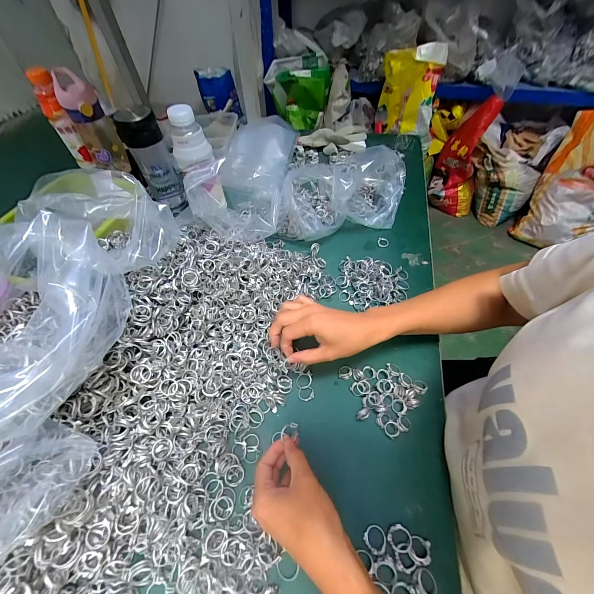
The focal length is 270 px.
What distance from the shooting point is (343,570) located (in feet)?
0.66

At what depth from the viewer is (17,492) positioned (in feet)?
0.79

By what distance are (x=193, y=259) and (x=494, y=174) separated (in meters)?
1.77

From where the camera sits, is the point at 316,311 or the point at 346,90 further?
the point at 346,90

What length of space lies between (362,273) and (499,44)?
1.72 m

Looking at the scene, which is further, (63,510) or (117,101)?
(117,101)

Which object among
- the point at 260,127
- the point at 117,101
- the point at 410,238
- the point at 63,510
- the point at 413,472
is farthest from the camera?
the point at 117,101

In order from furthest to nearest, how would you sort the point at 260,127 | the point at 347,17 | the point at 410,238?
the point at 347,17, the point at 260,127, the point at 410,238

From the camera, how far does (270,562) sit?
26.6 cm

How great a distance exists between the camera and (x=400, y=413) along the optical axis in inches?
13.57

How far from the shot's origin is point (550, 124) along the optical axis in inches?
61.29

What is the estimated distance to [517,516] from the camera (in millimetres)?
175

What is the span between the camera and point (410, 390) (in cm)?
35.9

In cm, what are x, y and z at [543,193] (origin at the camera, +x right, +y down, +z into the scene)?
(126.3, -53.1, 140.3)

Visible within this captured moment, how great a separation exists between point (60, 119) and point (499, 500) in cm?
94.1

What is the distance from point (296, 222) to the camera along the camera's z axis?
0.52 m

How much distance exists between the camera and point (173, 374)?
0.34 m

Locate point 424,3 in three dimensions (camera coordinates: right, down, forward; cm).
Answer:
(54.8, -126.5, 118.1)

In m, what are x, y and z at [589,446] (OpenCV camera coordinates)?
(0.172, 0.088, 0.161)

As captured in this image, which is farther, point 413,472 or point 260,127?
point 260,127

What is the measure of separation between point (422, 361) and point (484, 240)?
5.015ft

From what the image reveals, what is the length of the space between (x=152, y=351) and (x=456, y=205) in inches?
71.95

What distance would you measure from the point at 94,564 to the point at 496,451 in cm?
36.9
